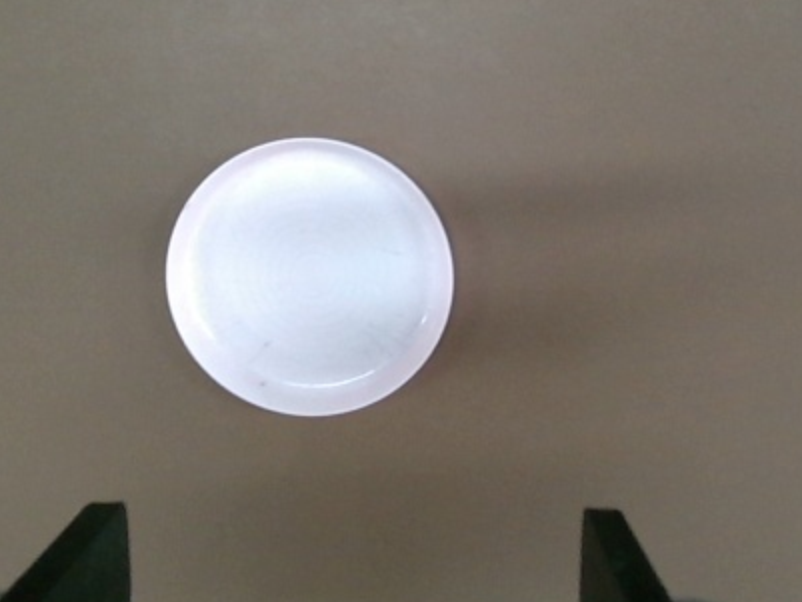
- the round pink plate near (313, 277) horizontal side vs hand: left
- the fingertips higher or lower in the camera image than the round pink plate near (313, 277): lower
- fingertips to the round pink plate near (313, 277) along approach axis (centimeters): 35.6
